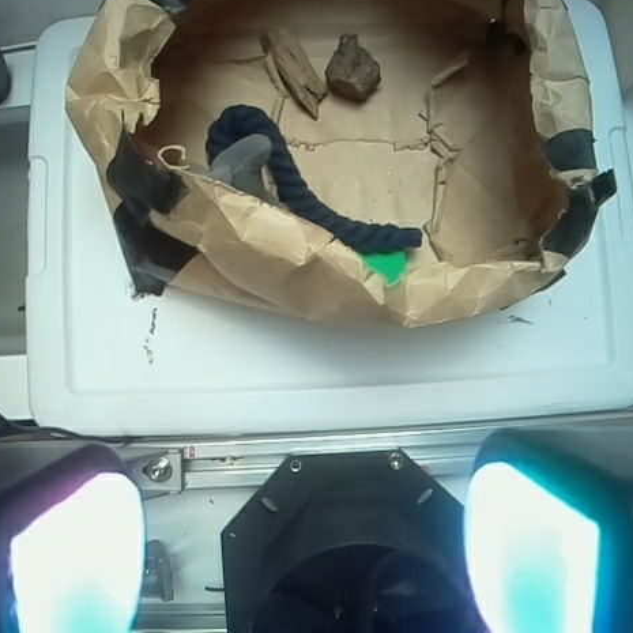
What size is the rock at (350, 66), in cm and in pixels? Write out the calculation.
True span ≈ 3.5 cm
Edge pixels: (330, 57), (380, 80)
Span in pixels = √((380 − 330)² + (80 − 57)²) = 55 px
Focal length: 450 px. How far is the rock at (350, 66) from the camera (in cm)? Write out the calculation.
Depth = focal length × true span / span in pixels = 450 × 3.5 / 55 = 28.6 cm
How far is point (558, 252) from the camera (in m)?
0.183
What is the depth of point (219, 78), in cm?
30.2
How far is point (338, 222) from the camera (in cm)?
27.3
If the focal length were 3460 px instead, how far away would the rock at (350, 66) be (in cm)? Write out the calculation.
Depth = focal length × true span / span in pixels = 3460 × 3.5 / 55 = 220.2 cm
